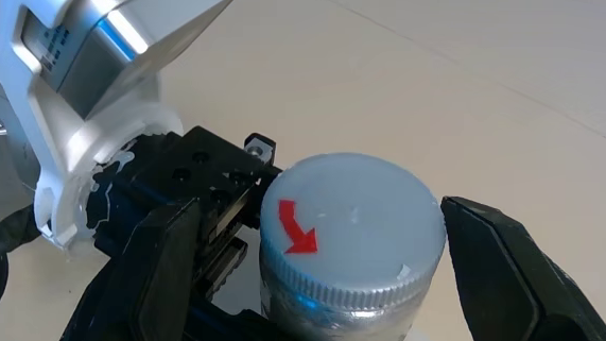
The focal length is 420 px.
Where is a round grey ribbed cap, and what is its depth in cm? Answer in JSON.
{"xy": [353, 226], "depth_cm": 11.2}
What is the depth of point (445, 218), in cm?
12.2
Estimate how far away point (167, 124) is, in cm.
15.2
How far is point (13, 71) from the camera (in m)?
0.101
